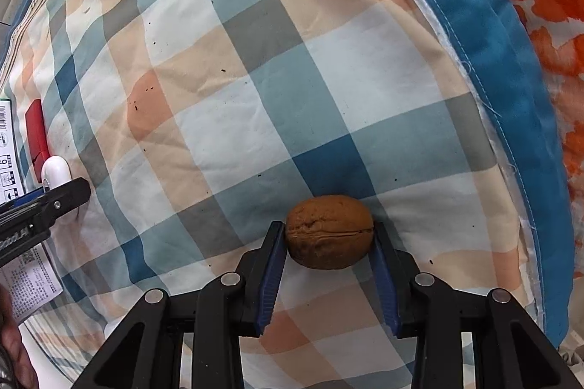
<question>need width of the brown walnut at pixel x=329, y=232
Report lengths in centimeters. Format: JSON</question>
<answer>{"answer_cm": 3.7}</answer>
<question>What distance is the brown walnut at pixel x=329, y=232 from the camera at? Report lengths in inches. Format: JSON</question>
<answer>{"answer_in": 4.0}</answer>
